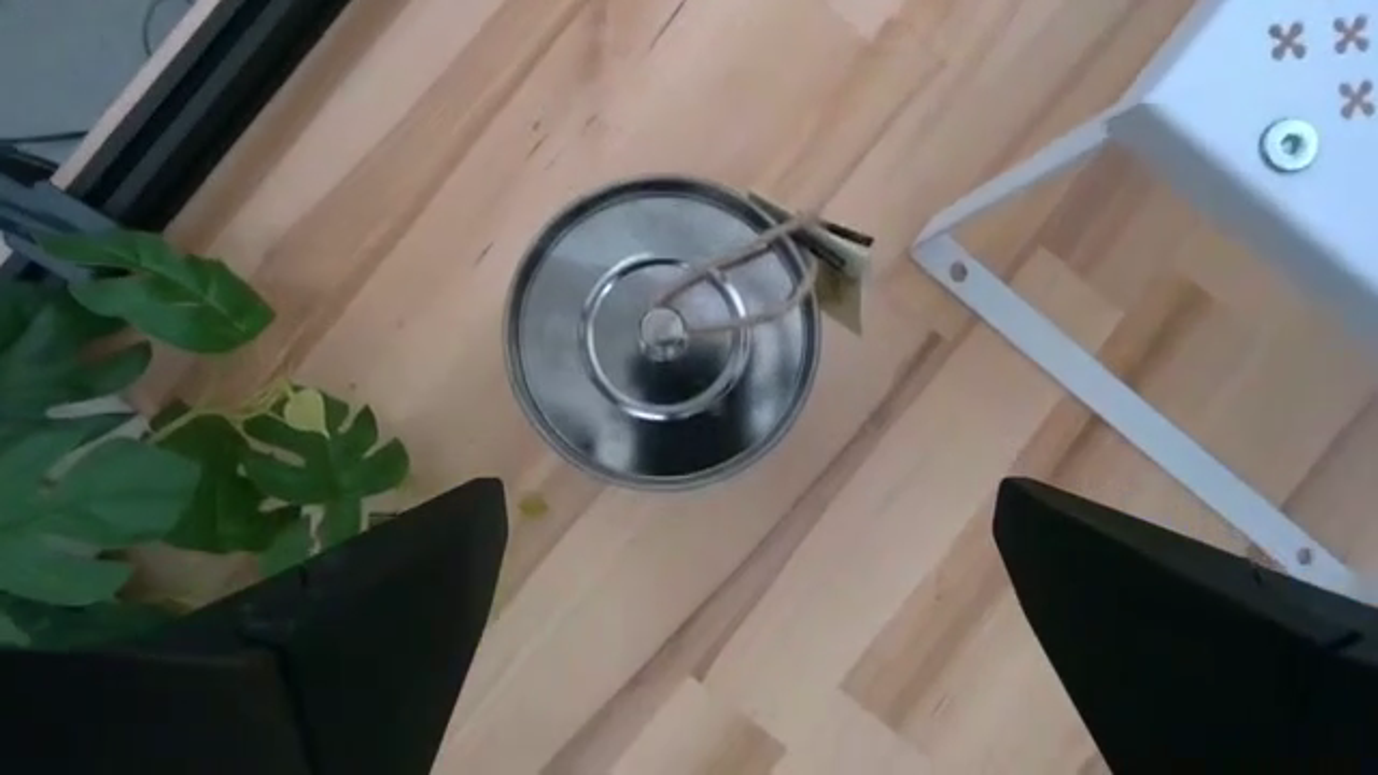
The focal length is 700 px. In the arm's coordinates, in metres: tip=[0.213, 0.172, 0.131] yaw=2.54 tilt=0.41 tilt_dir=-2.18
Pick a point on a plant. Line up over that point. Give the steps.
Plant: pixel (125, 491)
Where the gripper would land: (737, 488)
Gap right in the image ≈ -0.135 m
Gap up in the image ≈ 0.000 m
Image right, in the arm's axes = (cos(yaw), sin(yaw)) = (cos(2.54), sin(2.54)) = (-0.824, 0.566)
Image up, in the arm's axes = (-sin(yaw), cos(yaw)) = (-0.566, -0.824)
Move = gap right * image right + gap up * image up = -0.135 * (-0.824, 0.566) + 0.000 * (-0.566, -0.824) = (0.111, -0.076) m
New position = tip + move = (0.213, 0.172) + (0.111, -0.076) = (0.324, 0.096) m
Length of the move = sqrt(0.111^2 + (-0.076)^2) = 0.135 m
Lined up before moving (within 0.02 m)? 0.135 >= 0.02, so no
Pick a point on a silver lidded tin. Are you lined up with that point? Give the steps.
Silver lidded tin: pixel (662, 334)
Where the gripper would land: (737, 488)
Gap right in the image ≈ -0.018 m
Gap up in the image ≈ 0.036 m
Image right, in the arm's axes = (cos(yaw), sin(yaw)) = (cos(2.54), sin(2.54)) = (-0.824, 0.566)
Image up, in the arm's axes = (-sin(yaw), cos(yaw)) = (-0.566, -0.824)
Move = gap right * image right + gap up * image up = -0.018 * (-0.824, 0.566) + 0.036 * (-0.566, -0.824) = (-0.006, -0.040) m
New position = tip + move = (0.213, 0.172) + (-0.006, -0.040) = (0.207, 0.132) m
Length of the move = sqrt((-0.006)^2 + (-0.040)^2) = 0.040 m
Lined up (within 0.02 m)? 0.040 >= 0.02, so no
